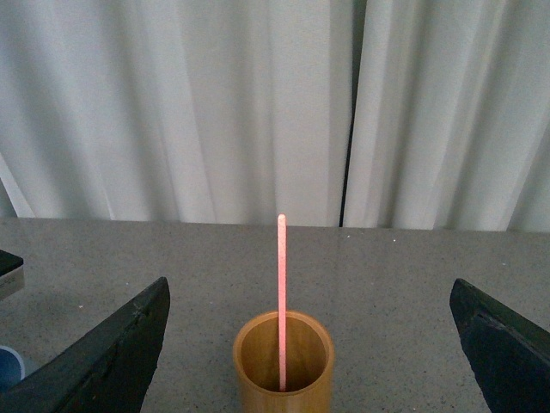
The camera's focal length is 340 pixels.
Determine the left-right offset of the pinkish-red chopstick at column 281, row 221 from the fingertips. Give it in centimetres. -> left by 0.3
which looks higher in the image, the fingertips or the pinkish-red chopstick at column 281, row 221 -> the pinkish-red chopstick at column 281, row 221
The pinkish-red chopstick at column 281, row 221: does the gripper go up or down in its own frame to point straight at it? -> down
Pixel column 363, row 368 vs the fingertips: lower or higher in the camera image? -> lower
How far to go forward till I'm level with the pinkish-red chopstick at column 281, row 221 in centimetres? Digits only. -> 16.8
